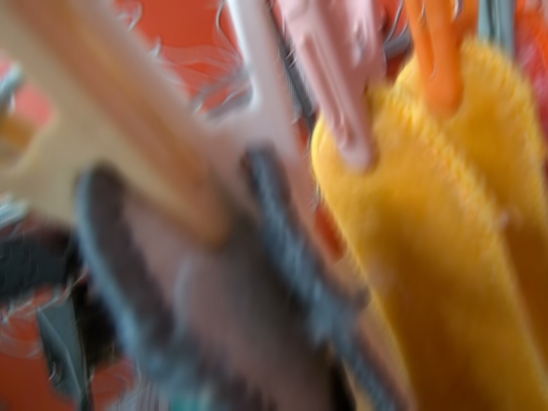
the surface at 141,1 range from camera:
23.9 inches
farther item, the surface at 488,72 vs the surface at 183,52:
the surface at 183,52
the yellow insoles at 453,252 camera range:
3.4 inches
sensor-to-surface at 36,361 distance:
26.1 inches
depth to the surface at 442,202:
3.2 inches
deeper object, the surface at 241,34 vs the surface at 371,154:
the surface at 371,154
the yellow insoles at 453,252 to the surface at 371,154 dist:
1.6 inches
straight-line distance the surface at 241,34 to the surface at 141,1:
26.6 inches
